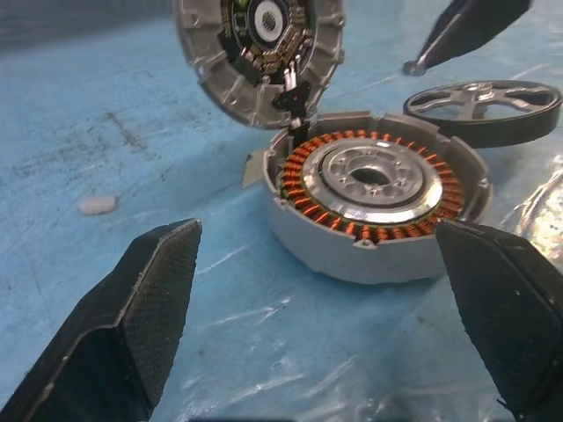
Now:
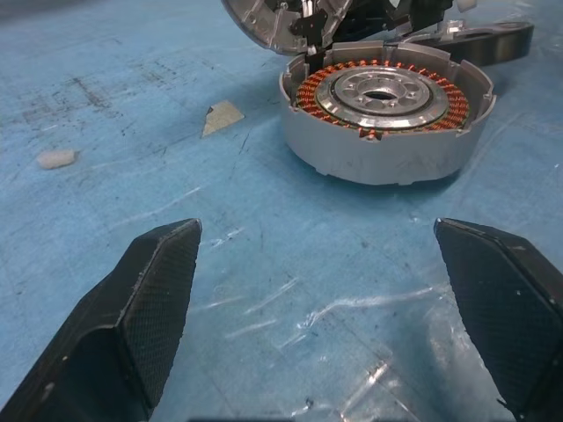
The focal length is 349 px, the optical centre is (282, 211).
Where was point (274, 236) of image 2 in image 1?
[327, 306]
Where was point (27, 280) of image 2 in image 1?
hidden
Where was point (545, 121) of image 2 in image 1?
out of view
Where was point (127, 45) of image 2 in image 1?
[160, 79]
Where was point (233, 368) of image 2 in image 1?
out of view
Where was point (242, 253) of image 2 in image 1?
[296, 324]
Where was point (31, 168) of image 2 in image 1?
[71, 213]
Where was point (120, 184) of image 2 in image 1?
hidden
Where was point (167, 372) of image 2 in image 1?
on the gripper
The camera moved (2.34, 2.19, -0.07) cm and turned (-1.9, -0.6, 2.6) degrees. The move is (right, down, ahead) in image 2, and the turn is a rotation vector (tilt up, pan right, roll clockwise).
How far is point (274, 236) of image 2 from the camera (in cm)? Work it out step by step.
Match in image 1: (327, 306)
Lens distortion: small
With the camera's turn undone = (327, 306) rotated by (1.9, 0.6, -2.6) degrees = (334, 292)
Disparity in x = 334 - 274 = 60 px
Pixels from centre = 334 - 282 = 52 px
Depth = (focal length · move right - pixels from centre · move ahead) / disparity = (349 · 2.34 - 52 · (-0.07)) / 60 = (816.66 - (-3.64)) / 60 = 820.3 / 60 = 13.7 cm
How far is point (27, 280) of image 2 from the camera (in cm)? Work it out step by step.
Match in image 1: hidden, so can't triangulate
Depth ≈ 12.6 cm
